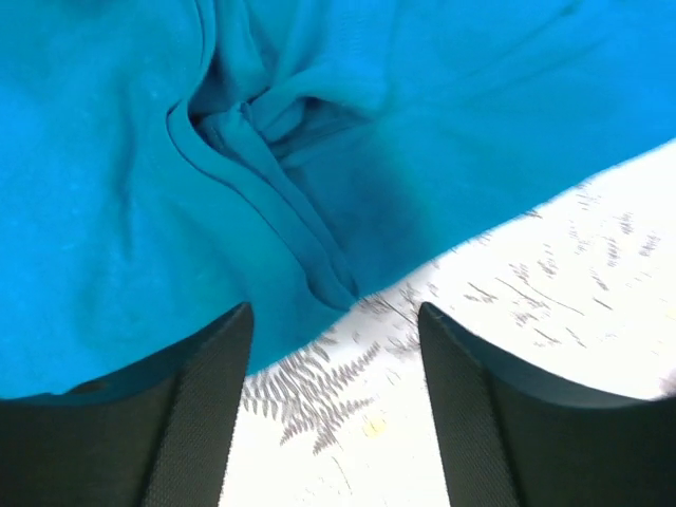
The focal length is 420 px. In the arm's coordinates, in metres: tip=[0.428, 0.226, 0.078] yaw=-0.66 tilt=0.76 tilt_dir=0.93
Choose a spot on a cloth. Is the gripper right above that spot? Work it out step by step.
Cloth: pixel (207, 155)
Going straight down, the gripper lands at: (337, 288)
Offset right in the image ≈ -0.056 m
Offset up in the image ≈ 0.060 m
Image right, in the arm's axes = (cos(yaw), sin(yaw)) = (cos(-0.66), sin(-0.66)) = (0.790, -0.613)
Image up, in the arm's axes = (-sin(yaw), cos(yaw)) = (0.613, 0.790)
Move = offset right × image right + offset up × image up = -0.056 × (0.790, -0.613) + 0.060 × (0.613, 0.790) = (-0.007, 0.082) m
Target = tip + move = (0.428, 0.226) + (-0.007, 0.082) = (0.421, 0.308) m
Length of the move = √((-0.007)² + 0.082²) = 0.082 m
Lined up (within 0.02 m)? 0.082 ≥ 0.02, so no
